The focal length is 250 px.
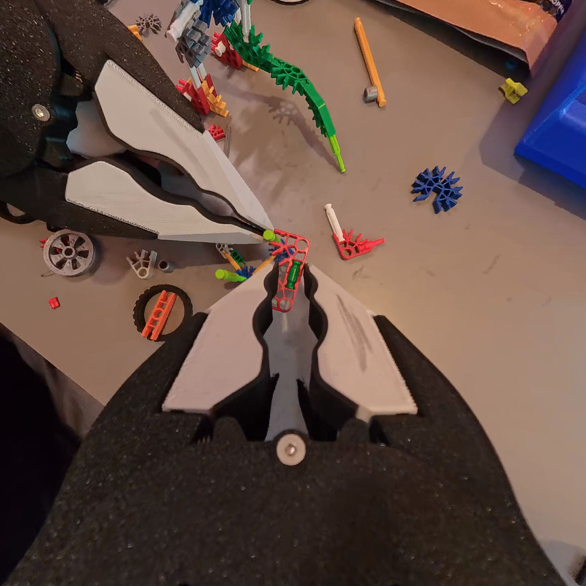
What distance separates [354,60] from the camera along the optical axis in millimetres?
221

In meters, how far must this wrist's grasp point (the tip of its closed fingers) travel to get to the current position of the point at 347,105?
0.17

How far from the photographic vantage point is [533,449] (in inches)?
6.96

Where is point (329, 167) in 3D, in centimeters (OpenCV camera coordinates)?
(3.1, -10.7, 20.9)

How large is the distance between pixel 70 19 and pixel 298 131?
0.15 metres

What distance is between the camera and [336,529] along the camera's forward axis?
0.135 feet

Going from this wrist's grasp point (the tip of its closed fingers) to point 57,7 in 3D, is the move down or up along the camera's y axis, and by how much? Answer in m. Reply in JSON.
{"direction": "up", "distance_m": 0.090}

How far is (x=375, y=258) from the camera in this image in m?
0.20

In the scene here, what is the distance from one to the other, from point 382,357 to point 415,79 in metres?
0.26

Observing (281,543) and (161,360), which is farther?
(161,360)

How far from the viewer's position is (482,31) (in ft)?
0.66

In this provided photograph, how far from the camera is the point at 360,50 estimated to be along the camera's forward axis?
221mm

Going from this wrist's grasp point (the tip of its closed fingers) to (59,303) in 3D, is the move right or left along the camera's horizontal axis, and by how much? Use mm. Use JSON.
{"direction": "left", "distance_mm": 192}

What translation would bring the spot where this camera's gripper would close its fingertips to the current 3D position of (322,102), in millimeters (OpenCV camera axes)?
(21, -121, 23)

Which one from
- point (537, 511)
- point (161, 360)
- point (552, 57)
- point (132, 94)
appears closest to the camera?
point (161, 360)

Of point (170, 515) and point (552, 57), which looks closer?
point (170, 515)

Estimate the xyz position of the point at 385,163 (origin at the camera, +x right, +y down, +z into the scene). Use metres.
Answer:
(0.078, -0.110, 0.208)

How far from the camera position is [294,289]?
154 mm

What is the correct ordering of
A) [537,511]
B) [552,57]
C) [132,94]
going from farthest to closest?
[552,57] > [537,511] > [132,94]

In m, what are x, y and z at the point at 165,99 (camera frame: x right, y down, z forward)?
(-0.057, -0.086, 0.109)

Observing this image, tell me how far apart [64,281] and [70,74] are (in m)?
0.16

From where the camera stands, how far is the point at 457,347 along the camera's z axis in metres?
0.19

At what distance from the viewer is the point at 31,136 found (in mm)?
101

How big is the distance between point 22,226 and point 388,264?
12.25 inches

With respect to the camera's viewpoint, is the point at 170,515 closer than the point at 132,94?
Yes

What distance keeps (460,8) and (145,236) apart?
308 mm

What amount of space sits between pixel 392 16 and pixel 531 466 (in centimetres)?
38.8
